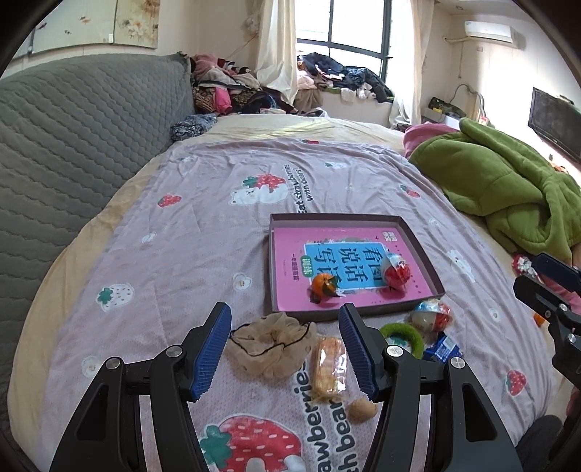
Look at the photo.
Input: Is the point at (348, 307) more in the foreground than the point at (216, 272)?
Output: Yep
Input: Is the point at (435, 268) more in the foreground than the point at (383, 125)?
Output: Yep
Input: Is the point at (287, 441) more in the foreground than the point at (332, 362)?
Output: Yep
